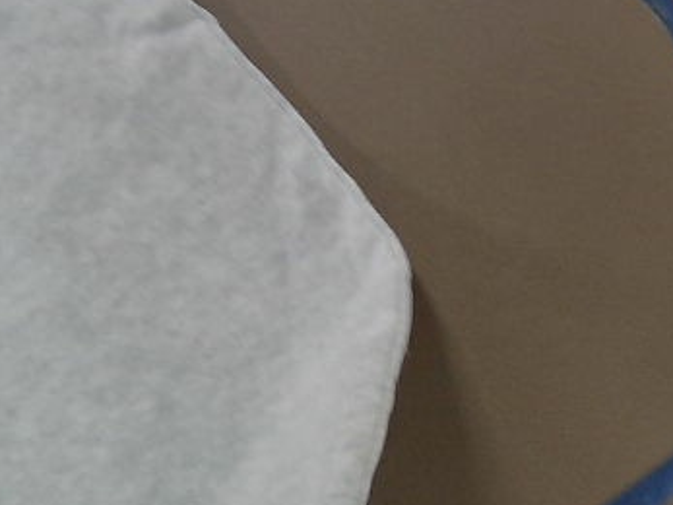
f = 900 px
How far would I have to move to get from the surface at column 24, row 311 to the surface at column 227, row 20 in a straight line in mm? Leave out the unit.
133
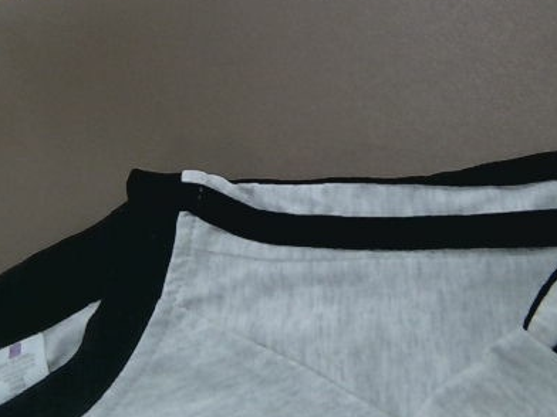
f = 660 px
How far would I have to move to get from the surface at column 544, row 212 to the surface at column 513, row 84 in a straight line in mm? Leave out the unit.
48
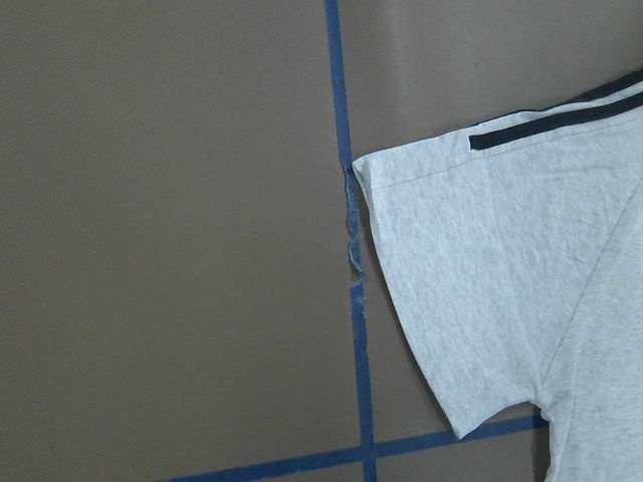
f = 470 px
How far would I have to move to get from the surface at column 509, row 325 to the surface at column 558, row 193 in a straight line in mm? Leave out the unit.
121
